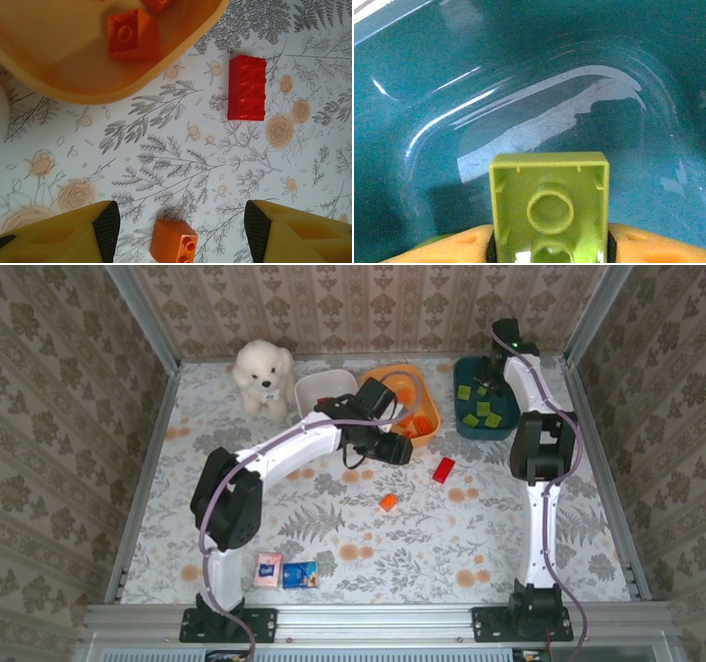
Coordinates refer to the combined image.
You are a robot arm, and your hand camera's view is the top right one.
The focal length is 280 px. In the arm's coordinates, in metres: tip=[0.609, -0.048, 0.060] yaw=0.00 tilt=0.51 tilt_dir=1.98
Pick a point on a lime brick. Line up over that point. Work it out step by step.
Lime brick: pixel (549, 205)
Going straight down, the gripper lands at: (551, 236)
Gap right in the image ≈ 0.002 m
Gap up in the image ≈ 0.013 m
Image right, in the arm's axes = (cos(yaw), sin(yaw)) = (cos(0.00), sin(0.00)) = (1.000, 0.000)
Image up, in the arm's axes = (-sin(yaw), cos(yaw)) = (0.000, 1.000)
Move = gap right × image right + gap up × image up = 0.002 × (1.000, 0.000) + 0.013 × (0.000, 1.000) = (0.002, 0.013) m
Target = tip + move = (0.609, -0.048) + (0.002, 0.013) = (0.611, -0.035) m
Length of the move = √(0.002² + 0.013²) = 0.013 m
Already lined up (within 0.02 m)? 0.013 < 0.02, so yes
